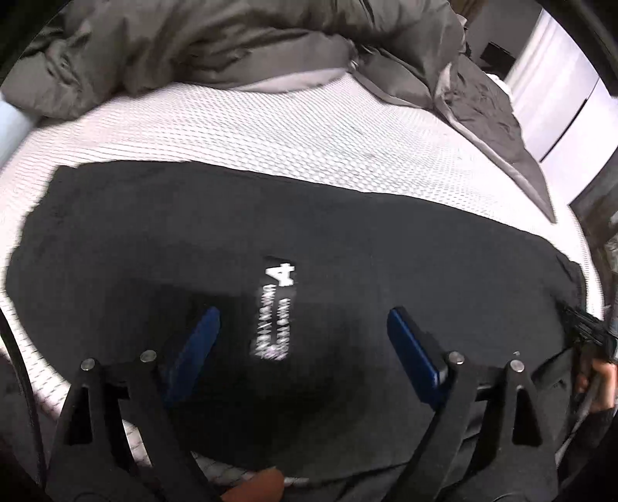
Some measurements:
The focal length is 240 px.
What is the range offset of the point at (306, 78) behind the bed at (270, 131)? (Unit: mm) Say it as you would aloud.
Sixty-seven millimetres
From this vantage point, how far off is the point at (347, 247)? (Unit: mm) Say it as you would aloud.
One hundred ninety-nine millimetres
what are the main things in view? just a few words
black garment, bed, grey bedding, grippers, part of a hand
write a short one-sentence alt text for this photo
a black garment spread out on a bed with gripper jaws reaching over it.
How far away from the viewer does the white printed logo at (276, 309) sit? (Unit: mm) Say it as you would aloud.
One hundred sixty millimetres
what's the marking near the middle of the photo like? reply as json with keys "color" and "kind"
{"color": "white", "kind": "printed text"}
Find the distance between the point at (264, 309) and the camera. (Unit: mm) Say it as you would aloud.
One hundred fifty-eight millimetres
